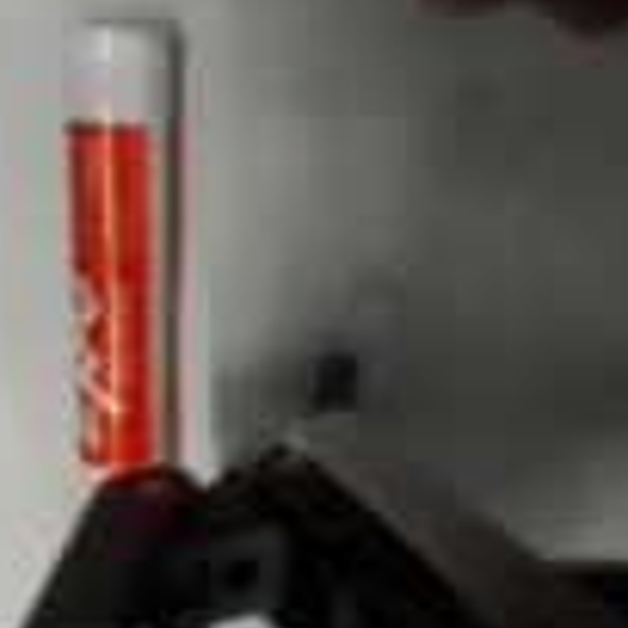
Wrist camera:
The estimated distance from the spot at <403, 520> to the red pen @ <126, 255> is 3 inches.
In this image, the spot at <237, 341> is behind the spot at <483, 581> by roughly 3 inches.
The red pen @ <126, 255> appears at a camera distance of 5 inches.
